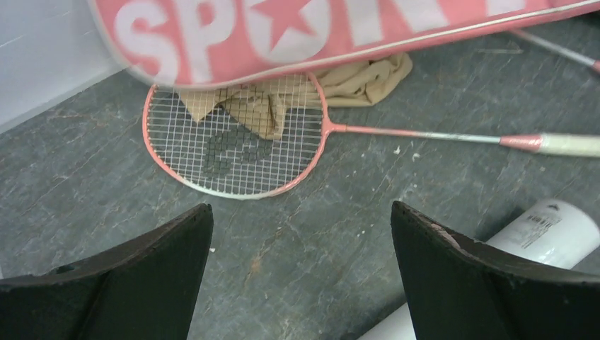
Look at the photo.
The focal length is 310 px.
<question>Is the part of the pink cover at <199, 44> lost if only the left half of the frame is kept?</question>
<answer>no</answer>
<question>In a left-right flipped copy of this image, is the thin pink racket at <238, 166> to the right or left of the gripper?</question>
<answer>right</answer>
